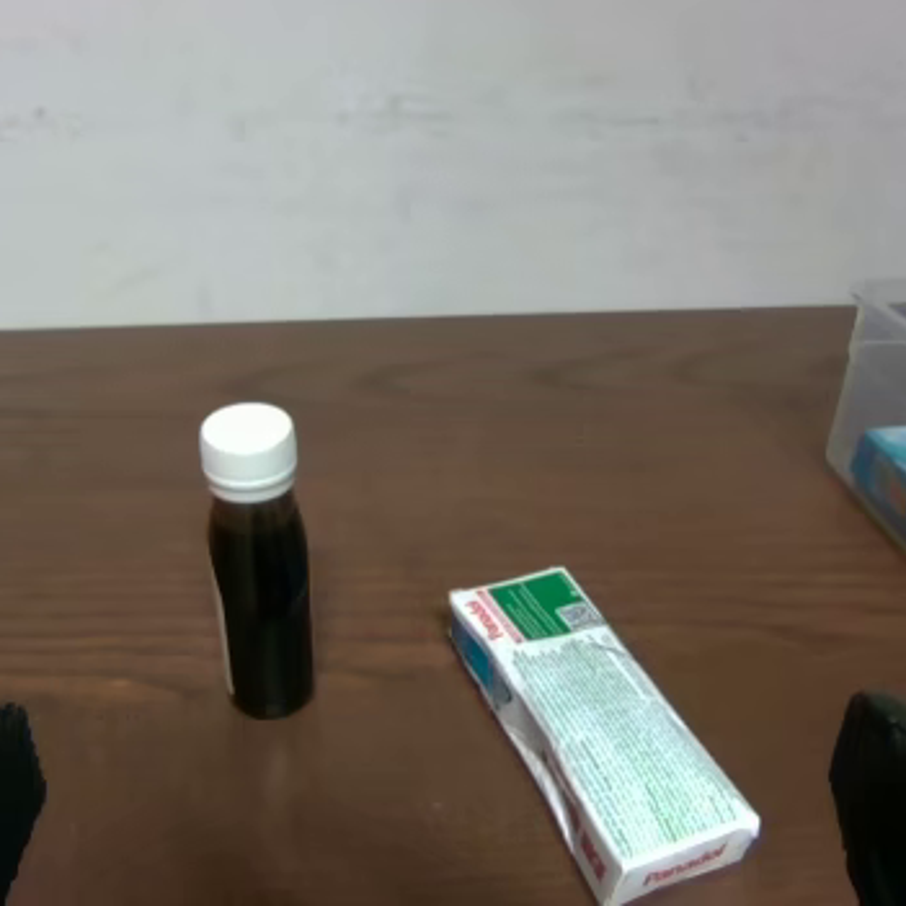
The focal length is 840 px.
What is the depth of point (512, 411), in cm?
50.5
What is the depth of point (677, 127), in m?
0.568
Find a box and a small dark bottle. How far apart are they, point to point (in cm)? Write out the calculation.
Box: at (659, 824), depth ≈ 24.0 cm
Small dark bottle: at (246, 437), depth ≈ 25.8 cm
Difference in the image plane ≈ 16.6 cm
Depth difference = 25.8 − 24.0 = 1.8 cm
Straight-line distance = √(difference in the image plane² + depth difference²) = √(16.6² + 1.8²) = 16.7 cm
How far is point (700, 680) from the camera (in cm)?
32.6
